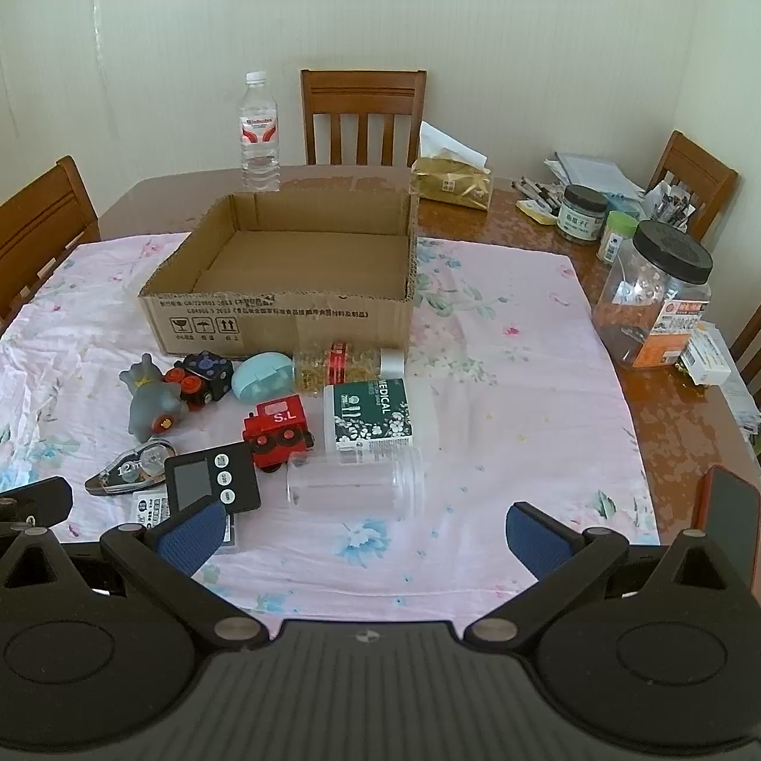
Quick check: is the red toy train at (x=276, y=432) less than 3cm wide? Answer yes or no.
no

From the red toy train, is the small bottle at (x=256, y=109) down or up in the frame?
up

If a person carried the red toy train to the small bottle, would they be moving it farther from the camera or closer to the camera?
farther

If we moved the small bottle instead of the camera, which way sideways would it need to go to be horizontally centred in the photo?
right

